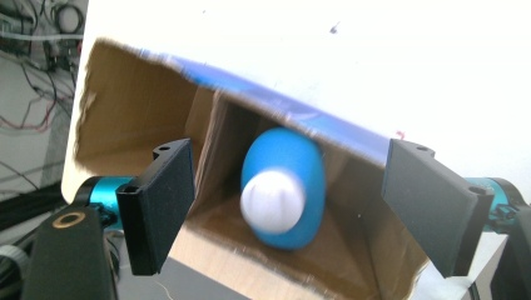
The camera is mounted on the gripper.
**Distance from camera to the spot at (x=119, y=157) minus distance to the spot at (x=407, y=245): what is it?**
0.049 m

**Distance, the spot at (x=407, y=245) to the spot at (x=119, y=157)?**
0.249 m

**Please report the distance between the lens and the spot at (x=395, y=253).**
0.208 m

